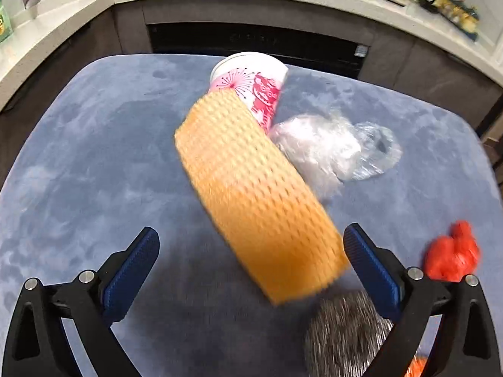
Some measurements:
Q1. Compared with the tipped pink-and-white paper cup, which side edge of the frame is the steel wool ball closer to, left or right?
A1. right

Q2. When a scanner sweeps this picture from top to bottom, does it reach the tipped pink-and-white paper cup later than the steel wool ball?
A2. no

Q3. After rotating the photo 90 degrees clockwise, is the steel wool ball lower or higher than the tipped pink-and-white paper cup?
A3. lower

